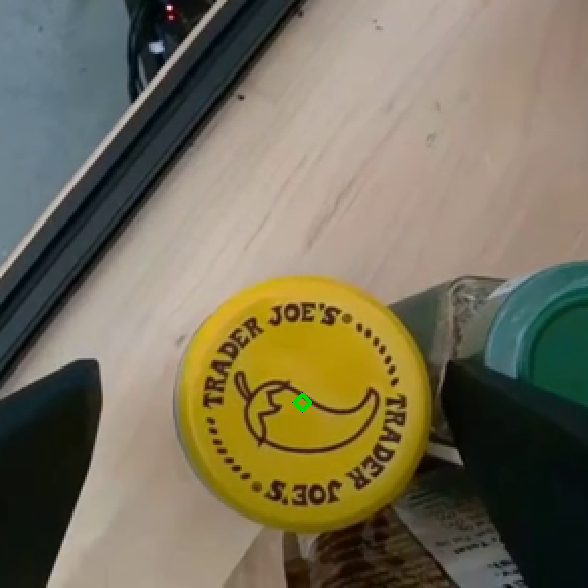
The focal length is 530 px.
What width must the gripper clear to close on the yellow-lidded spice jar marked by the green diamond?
Roughly 0.045 metres.

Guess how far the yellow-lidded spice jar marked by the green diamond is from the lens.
Roughly 0.093 metres.

